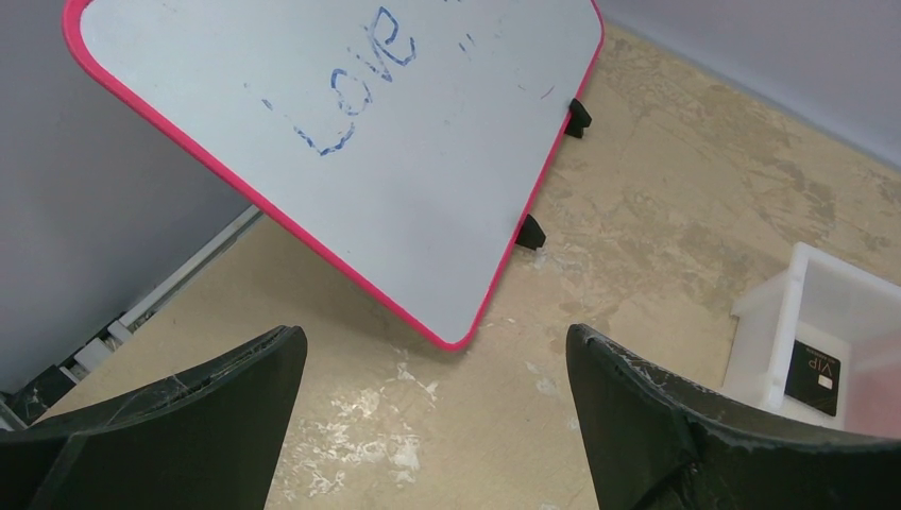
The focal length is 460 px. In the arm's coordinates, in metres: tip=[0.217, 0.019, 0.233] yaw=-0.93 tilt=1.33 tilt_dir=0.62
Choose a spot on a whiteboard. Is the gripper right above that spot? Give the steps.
Whiteboard: at (370, 111)
Going straight down, the gripper lands at: (422, 433)
Gap right in the picture ≈ -0.042 m
Gap up in the picture ≈ 0.176 m
Picture right, in the arm's axes = (cos(yaw), sin(yaw)) = (cos(-0.93), sin(-0.93)) = (0.598, -0.802)
Picture up, in the arm's axes = (-sin(yaw), cos(yaw)) = (0.802, 0.598)
Move = gap right × picture right + gap up × picture up = -0.042 × (0.598, -0.802) + 0.176 × (0.802, 0.598) = (0.116, 0.139) m
New position = tip + move = (0.217, 0.019) + (0.116, 0.139) = (0.333, 0.158) m
Length of the move = √(0.116² + 0.139²) = 0.181 m
Lined up (within 0.02 m)? 0.181 ≥ 0.02, so no
